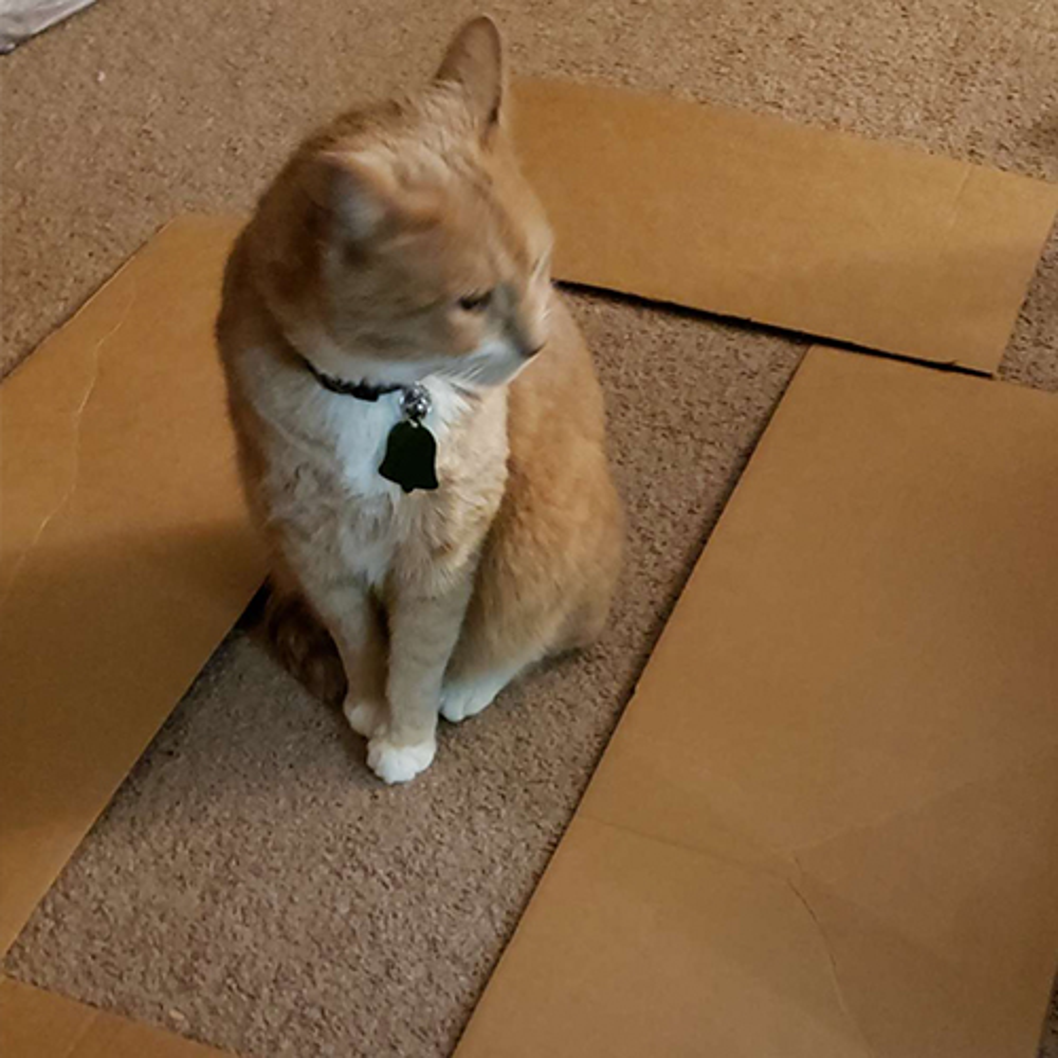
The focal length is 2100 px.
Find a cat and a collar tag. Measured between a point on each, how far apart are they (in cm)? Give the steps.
Cat: at (413, 373), depth ≈ 96.9 cm
Collar tag: at (411, 445), depth ≈ 101.4 cm
Difference in the image plane ≈ 3.2 cm
Depth difference = 101.4 − 96.9 = 4.5 cm
Straight-line distance = √(difference in the image plane² + depth difference²) = √(3.2² + 4.5²) = 5.5 cm
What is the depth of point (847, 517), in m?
1.306
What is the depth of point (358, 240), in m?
0.890
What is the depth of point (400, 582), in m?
1.094
